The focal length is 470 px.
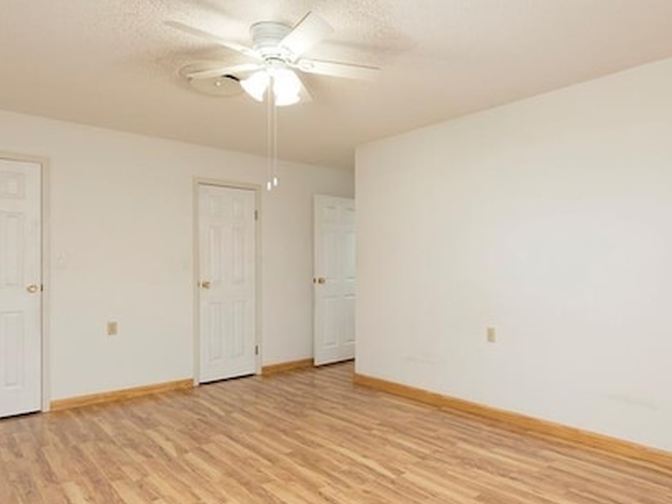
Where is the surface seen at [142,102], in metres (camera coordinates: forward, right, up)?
(3.94, -1.44, 1.13)

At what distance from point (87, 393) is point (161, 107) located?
8.58ft

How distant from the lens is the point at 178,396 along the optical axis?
4.76m

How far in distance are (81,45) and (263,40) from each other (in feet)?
3.73

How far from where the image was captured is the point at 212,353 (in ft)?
17.3

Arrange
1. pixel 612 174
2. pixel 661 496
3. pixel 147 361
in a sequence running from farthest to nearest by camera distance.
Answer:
1. pixel 147 361
2. pixel 612 174
3. pixel 661 496

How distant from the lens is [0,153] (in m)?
4.35

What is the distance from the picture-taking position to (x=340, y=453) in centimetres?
308

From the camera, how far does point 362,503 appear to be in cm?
241

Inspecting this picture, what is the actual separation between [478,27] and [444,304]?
2.34 metres

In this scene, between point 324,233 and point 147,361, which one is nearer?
point 147,361

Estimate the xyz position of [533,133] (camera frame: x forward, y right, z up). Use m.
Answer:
(3.37, 1.48, 0.89)

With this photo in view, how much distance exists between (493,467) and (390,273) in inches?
89.9

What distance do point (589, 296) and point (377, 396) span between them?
2263 mm

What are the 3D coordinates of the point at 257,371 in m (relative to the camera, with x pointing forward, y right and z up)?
(5.49, -0.85, -1.37)

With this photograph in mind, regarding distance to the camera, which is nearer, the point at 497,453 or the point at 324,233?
the point at 497,453

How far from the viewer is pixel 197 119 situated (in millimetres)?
4312

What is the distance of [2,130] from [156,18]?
254 cm

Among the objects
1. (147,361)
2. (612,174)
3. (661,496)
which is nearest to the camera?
(661,496)

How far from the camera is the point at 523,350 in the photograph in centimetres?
338

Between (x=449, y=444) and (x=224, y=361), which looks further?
(x=224, y=361)

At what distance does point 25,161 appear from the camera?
14.6 feet

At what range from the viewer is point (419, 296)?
432 centimetres
